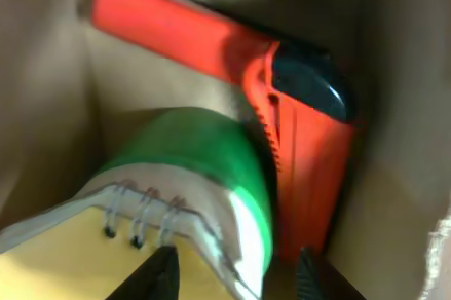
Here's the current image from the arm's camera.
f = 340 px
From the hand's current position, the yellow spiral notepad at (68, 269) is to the left.
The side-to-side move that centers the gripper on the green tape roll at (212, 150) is 8 mm left.
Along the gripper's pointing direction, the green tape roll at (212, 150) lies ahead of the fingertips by 52 mm.
